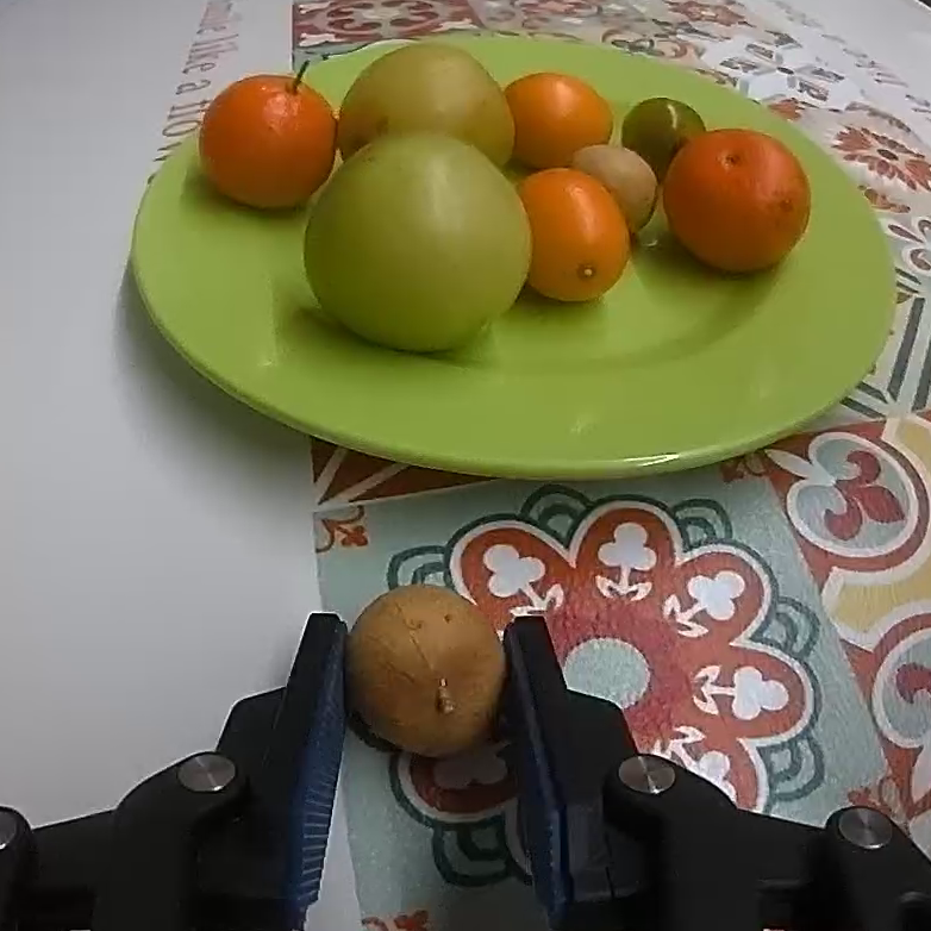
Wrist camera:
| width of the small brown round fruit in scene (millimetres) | 24 |
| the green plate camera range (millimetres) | 146 |
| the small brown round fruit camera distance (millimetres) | 105 |
